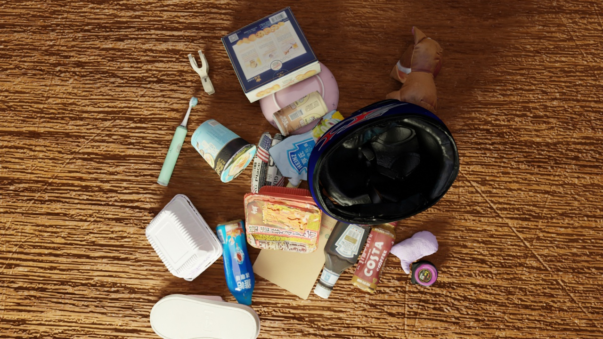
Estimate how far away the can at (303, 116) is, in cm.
96.7
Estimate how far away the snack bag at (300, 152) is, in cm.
98.7
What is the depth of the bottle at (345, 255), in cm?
98.6
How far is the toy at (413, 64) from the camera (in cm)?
98.3
